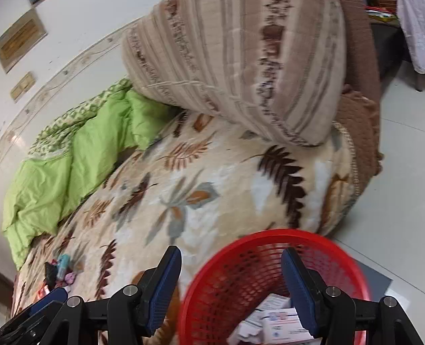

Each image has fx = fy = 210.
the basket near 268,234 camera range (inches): 9.1
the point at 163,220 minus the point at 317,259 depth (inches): 6.3
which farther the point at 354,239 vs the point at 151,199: point at 354,239
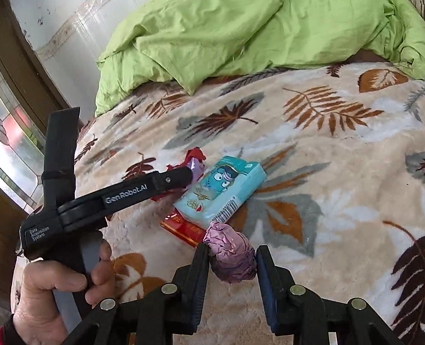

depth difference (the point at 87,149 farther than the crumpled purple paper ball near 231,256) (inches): 16.3
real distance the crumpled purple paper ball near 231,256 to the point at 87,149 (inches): 22.6
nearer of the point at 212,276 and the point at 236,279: point at 236,279
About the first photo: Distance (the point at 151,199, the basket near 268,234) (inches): 11.6
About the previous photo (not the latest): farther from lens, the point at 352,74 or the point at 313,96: point at 352,74
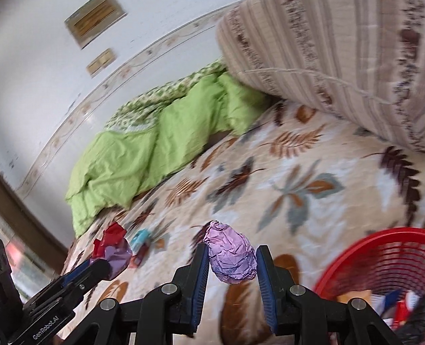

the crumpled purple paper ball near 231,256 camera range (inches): 4.4
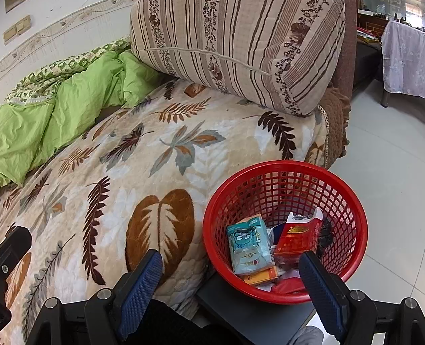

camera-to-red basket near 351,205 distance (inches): 9.0
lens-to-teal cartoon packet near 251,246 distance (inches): 10.0
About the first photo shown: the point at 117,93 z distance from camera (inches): 31.9
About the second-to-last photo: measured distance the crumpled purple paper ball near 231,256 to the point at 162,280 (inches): 11.8
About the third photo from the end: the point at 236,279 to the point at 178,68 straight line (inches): 18.3
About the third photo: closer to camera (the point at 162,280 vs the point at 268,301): point at 268,301
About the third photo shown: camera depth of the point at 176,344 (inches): 9.0
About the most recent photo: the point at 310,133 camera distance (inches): 15.9
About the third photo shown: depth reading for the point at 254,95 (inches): 29.4
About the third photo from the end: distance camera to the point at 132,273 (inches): 7.6
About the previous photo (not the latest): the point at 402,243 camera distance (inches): 6.2
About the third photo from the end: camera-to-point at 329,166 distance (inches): 7.7
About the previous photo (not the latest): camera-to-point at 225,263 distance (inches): 4.4
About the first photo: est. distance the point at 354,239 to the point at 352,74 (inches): 20.0
